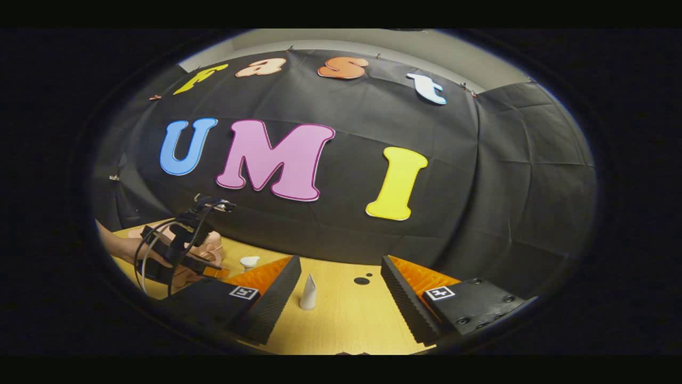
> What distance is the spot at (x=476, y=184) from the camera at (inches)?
22 inches
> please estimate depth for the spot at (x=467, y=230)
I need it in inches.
22 inches
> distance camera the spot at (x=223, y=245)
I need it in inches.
22 inches
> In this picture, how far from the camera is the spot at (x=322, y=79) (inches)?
19 inches
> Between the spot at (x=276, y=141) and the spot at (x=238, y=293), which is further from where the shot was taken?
the spot at (x=276, y=141)
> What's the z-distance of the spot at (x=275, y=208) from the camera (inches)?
20 inches
